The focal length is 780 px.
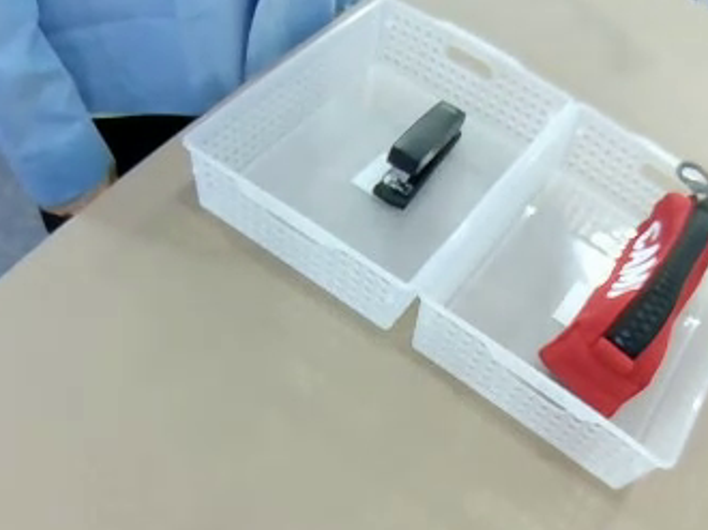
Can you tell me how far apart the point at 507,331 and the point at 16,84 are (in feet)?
1.44

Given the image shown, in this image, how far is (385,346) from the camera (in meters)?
0.59

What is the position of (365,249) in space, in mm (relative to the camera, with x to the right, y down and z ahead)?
(10, -13, 640)

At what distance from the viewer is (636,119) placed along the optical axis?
0.82 metres

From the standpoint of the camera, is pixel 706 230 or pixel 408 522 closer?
pixel 408 522

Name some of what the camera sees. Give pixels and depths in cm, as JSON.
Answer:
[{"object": "table", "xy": [226, 481], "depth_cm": 50.6}]

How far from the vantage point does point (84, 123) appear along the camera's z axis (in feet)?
2.10

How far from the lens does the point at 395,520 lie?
50.9 centimetres

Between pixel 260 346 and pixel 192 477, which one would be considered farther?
pixel 260 346

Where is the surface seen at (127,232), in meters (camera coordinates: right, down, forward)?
(-0.183, -0.028, 0.615)

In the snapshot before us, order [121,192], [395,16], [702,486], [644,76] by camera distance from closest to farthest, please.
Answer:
[702,486], [121,192], [395,16], [644,76]

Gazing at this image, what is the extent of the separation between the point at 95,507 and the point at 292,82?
0.40 m

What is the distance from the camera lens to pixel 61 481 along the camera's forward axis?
48.5cm

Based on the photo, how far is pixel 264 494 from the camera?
19.88 inches

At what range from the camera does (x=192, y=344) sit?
0.56m

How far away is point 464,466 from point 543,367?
11.3 cm

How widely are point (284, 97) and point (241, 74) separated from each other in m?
0.13

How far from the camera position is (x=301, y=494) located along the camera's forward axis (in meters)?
0.51
